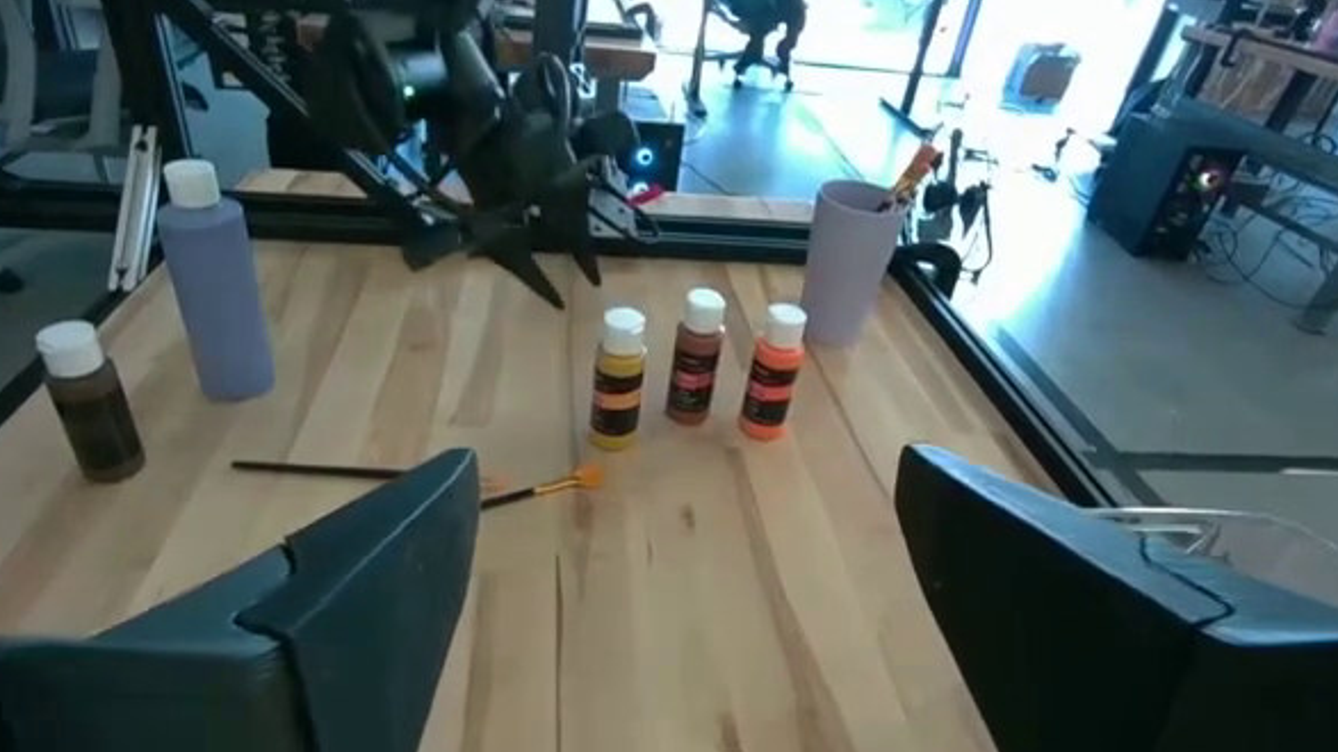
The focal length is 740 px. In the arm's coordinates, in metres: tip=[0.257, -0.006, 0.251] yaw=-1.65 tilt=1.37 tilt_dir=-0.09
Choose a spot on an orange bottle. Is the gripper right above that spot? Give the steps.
Orange bottle: pixel (780, 345)
Spot straight below the gripper: below the picture
Gap right in the picture ≈ 0.097 m
Gap up in the picture ≈ 0.348 m
Picture right, in the arm's axes = (cos(yaw), sin(yaw)) = (cos(-1.65), sin(-1.65)) = (-0.079, -0.997)
Picture up, in the arm's axes = (-sin(yaw), cos(yaw)) = (0.997, -0.079)
Move = gap right × picture right + gap up × picture up = 0.097 × (-0.079, -0.997) + 0.348 × (0.997, -0.079) = (0.339, -0.124) m
New position = tip + move = (0.257, -0.006) + (0.339, -0.124) = (0.596, -0.130) m
Distance to move = √(0.339² + (-0.124)²) = 0.361 m
Lined up (within 0.02 m)? 0.361 ≥ 0.02, so no
